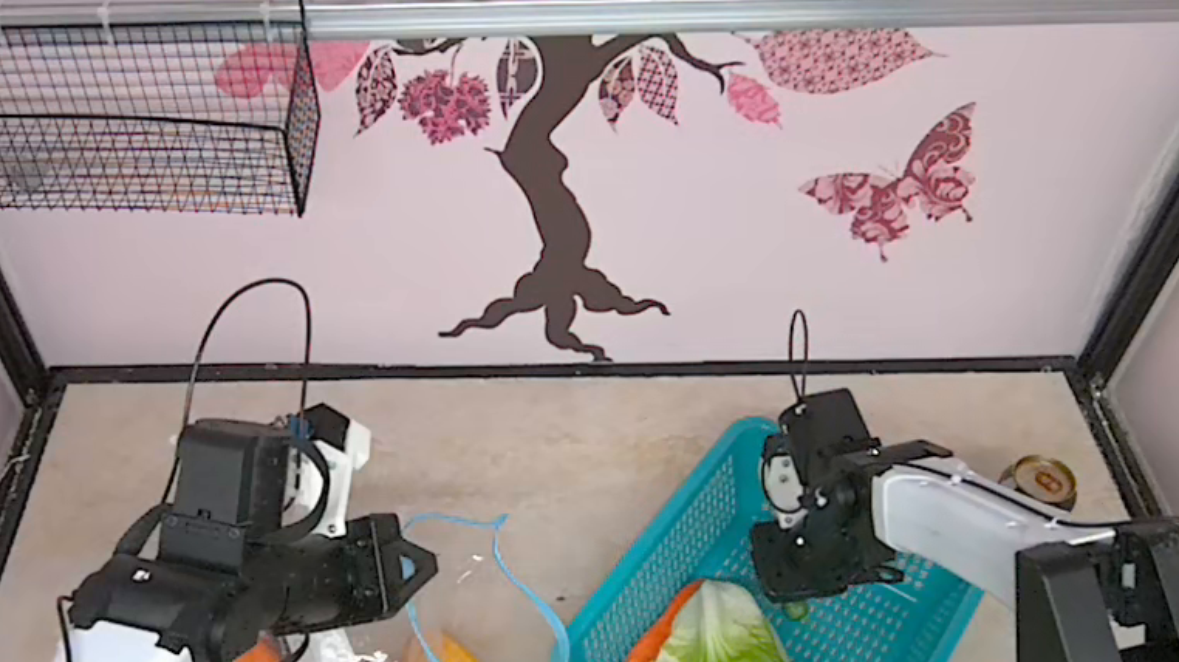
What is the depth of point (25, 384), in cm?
124.7
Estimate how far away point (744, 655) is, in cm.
90.6
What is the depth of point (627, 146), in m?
1.079
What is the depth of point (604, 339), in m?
1.245
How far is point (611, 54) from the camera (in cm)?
100.4
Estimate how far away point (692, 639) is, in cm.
94.4
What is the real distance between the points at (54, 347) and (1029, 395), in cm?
107.2
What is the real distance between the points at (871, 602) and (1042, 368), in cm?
40.7
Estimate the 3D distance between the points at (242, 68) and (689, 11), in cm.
38.1
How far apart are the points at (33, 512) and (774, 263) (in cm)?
80.9
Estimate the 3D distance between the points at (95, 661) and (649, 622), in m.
0.564
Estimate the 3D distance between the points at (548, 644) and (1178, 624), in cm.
42.9
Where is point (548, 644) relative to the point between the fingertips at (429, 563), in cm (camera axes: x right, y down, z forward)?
8.8, 6.6, 4.6
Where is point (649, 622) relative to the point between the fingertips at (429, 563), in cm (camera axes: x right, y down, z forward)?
18.2, 6.7, 18.6
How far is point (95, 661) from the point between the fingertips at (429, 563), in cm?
30.9
